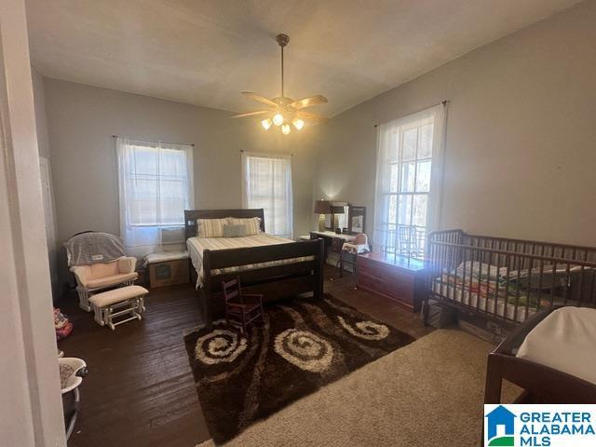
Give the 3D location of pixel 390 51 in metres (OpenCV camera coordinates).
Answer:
(1.03, -1.92, 2.89)

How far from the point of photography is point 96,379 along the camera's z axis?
6.42ft

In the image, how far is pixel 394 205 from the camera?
403 cm

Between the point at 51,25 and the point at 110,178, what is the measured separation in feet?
6.44

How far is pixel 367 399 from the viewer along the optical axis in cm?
177

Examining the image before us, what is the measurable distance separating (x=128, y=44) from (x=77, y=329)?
9.92 ft

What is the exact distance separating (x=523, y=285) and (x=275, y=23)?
3.21 metres

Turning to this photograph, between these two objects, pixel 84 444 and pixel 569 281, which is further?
pixel 569 281

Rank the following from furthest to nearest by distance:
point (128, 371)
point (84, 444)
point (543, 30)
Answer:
point (543, 30), point (128, 371), point (84, 444)

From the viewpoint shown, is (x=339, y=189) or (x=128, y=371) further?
(x=339, y=189)

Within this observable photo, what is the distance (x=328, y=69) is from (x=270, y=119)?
3.90ft

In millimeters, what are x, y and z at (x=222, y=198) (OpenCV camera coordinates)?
(-1400, -455, 4785)

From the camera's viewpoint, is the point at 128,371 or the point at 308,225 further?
the point at 308,225

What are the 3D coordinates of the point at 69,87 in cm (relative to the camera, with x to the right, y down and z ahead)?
(-314, -188, 357)

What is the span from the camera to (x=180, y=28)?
248 centimetres

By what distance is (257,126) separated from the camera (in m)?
4.96

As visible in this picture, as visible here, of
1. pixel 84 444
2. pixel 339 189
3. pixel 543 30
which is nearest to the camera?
pixel 84 444

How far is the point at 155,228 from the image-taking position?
14.0 feet

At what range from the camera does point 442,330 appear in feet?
8.74

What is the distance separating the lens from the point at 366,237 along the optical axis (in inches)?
169

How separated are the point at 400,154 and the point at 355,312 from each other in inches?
94.1

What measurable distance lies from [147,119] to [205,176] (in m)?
1.19

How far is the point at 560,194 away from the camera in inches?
95.0
